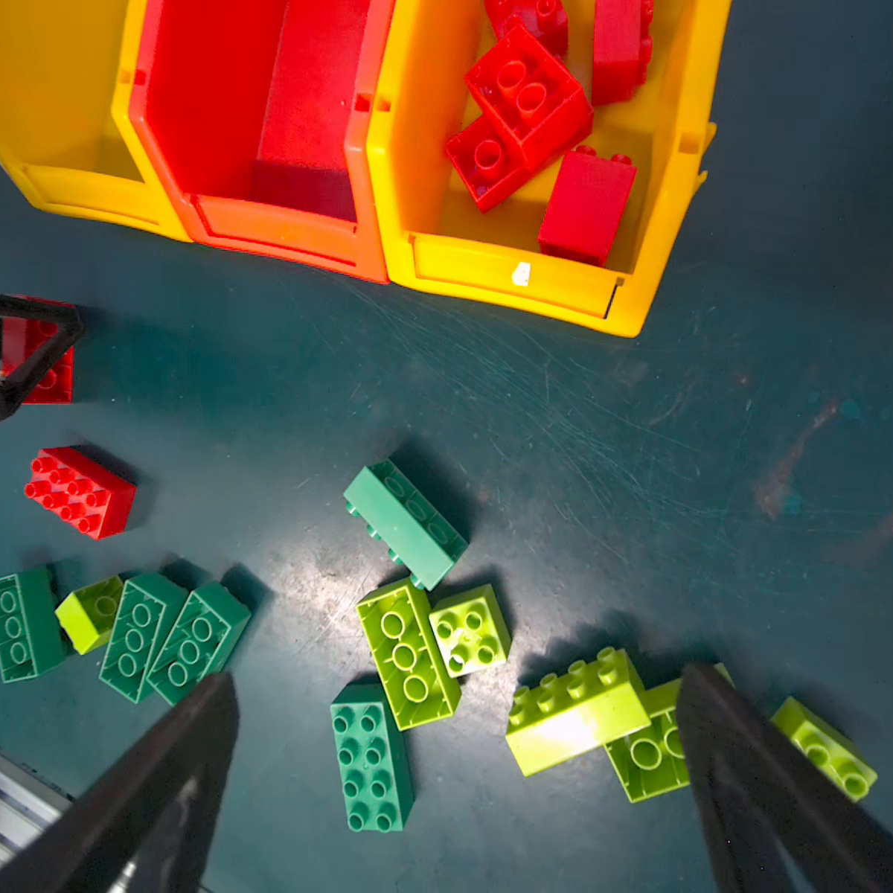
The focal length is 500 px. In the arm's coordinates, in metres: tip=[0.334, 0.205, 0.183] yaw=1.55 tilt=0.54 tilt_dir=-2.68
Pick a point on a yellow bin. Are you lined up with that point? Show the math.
Yellow bin: at (461, 252)
Where the gripper would land: (535, 541)
Offset right in the image ≈ -0.028 m
Offset up in the image ≈ 0.126 m
Image right, in the arm's axes = (cos(yaw), sin(yaw)) = (cos(1.55), sin(1.55)) = (0.021, 1.000)
Image up, in the arm's axes = (-sin(yaw), cos(yaw)) = (-1.000, 0.021)
Move = offset right × image right + offset up × image up = -0.028 × (0.021, 1.000) + 0.126 × (-1.000, 0.021) = (-0.127, -0.025) m
New position = tip + move = (0.334, 0.205) + (-0.127, -0.025) = (0.207, 0.180) m
Length of the move = √((-0.127)² + (-0.025)²) = 0.129 m
Lined up (within 0.02 m)? 0.129 ≥ 0.02, so no
